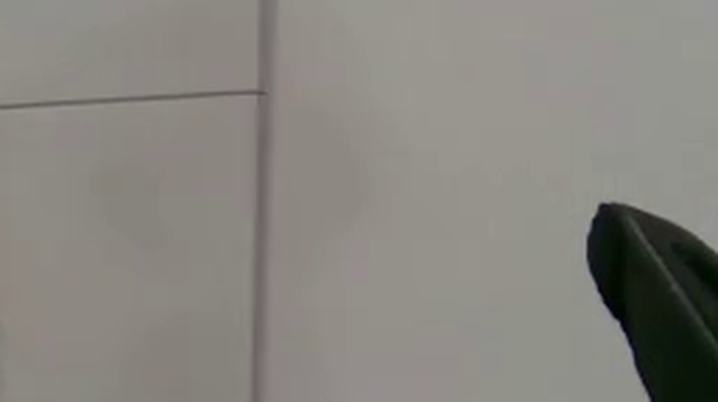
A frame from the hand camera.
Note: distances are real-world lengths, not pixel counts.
The point at column 565, row 20 and the point at column 129, row 18 sit about 17.7 cm from each other.
The distance between the lens and the point at column 579, row 319 is 53.1 cm.
Straight-line distance, the point at column 579, row 319 to the point at column 289, row 129: 22.4 cm.
The z-distance from the camera to the point at column 459, row 241 is 46.8 cm.
Checking the point at column 289, row 129 against the point at column 129, row 18, the one with less depth is the point at column 129, row 18.
The camera sees the point at column 565, row 20 at a depth of 39.4 cm.
As far as I can tell, the point at column 420, row 325 is 50.4 cm from the camera.
